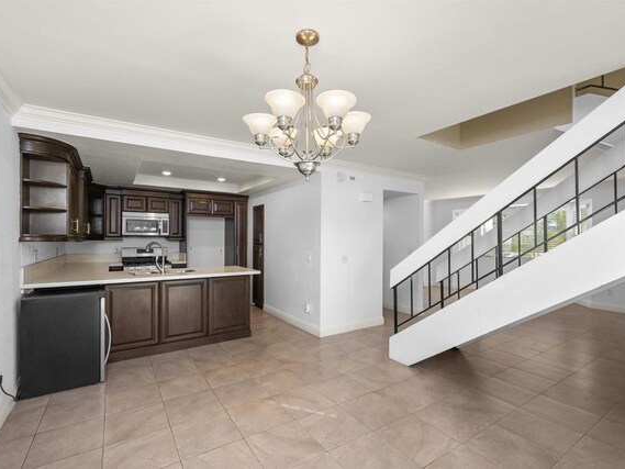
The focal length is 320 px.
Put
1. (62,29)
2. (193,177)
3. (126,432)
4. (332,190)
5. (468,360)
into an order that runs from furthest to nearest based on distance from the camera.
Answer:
(193,177) > (332,190) > (468,360) > (126,432) > (62,29)

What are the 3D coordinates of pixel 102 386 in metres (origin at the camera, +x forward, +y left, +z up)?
(2.82, 1.91, -1.38)

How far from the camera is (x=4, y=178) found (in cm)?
234

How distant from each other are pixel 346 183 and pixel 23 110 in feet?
11.6

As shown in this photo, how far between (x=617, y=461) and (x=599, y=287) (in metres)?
1.04

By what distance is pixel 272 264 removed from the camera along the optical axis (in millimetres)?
5413

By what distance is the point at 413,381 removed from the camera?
301 cm

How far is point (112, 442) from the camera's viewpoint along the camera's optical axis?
6.75 ft

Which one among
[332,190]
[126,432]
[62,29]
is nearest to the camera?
[62,29]

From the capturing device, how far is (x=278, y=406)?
252 cm

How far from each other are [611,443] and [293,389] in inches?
87.4

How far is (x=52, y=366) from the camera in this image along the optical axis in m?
2.69

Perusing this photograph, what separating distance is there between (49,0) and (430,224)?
867 centimetres

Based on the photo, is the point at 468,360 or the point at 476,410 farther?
the point at 468,360

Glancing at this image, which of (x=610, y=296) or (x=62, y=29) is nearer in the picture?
(x=62, y=29)

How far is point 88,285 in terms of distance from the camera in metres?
3.10

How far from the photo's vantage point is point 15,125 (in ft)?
8.35

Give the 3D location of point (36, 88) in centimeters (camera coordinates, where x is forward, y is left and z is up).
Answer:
(224, 200, 106)

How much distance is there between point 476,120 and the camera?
407 cm

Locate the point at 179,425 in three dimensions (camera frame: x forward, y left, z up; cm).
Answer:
(225, 96, -138)

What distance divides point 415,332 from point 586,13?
2664 mm

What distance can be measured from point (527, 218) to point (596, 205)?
11.9 ft

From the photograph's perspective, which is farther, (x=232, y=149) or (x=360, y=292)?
(x=360, y=292)
